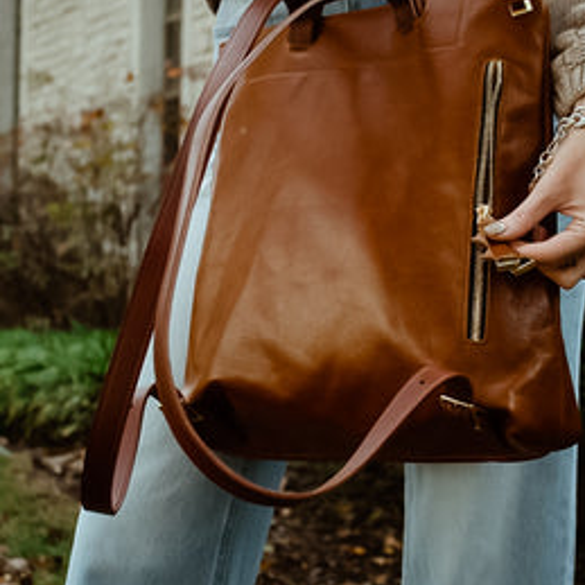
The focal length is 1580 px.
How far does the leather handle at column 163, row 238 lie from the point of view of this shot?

approximately 1.095m

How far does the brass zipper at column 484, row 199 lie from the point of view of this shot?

approximately 1.054m

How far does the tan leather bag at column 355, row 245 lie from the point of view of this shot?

approximately 1.064m

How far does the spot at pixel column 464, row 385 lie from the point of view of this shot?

approximately 1.025m

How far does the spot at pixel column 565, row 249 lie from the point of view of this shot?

approximately 1.039m

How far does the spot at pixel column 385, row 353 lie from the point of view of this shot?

approximately 1.040m

